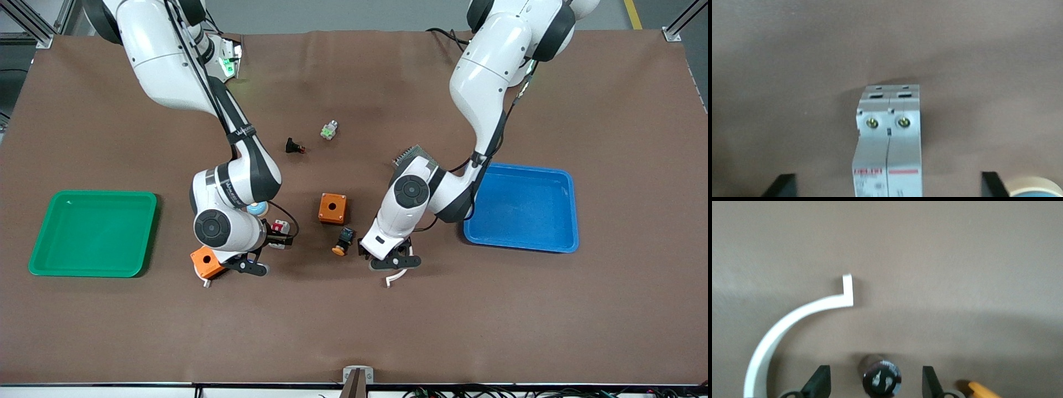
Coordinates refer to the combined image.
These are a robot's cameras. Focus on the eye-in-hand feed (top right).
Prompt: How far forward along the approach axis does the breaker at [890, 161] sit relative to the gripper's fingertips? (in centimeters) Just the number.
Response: 1.0

